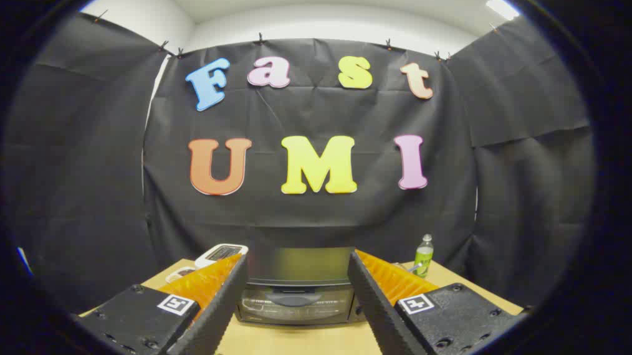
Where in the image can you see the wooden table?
[301, 351]

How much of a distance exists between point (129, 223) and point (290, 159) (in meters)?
0.90

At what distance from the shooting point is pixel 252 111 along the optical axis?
3.172 feet

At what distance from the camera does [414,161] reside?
0.96 m

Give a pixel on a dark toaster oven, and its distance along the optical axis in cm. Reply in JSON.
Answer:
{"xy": [298, 286], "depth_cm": 33.2}

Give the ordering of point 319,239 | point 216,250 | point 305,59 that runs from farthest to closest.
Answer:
point 305,59 > point 319,239 > point 216,250

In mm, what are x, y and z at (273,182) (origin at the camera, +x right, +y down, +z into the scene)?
(-192, 24, 909)

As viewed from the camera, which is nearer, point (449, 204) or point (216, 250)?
point (216, 250)

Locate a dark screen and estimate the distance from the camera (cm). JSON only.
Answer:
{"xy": [220, 253], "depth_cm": 53.5}

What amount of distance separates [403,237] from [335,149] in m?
0.60

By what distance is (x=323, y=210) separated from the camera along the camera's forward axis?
2.930ft

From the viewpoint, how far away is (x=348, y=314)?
1.130 ft

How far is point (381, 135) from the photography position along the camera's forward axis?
1016mm

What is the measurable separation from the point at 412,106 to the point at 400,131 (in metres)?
0.22

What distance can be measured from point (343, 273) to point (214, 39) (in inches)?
67.94

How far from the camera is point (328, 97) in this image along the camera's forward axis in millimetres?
1027

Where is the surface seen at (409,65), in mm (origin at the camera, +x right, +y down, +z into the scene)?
(647, -853, 1064)

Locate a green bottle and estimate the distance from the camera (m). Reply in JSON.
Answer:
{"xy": [424, 256], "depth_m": 0.542}

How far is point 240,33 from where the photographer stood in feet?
3.41

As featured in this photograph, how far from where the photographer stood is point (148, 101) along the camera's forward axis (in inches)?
30.70

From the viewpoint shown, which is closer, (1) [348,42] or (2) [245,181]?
(2) [245,181]
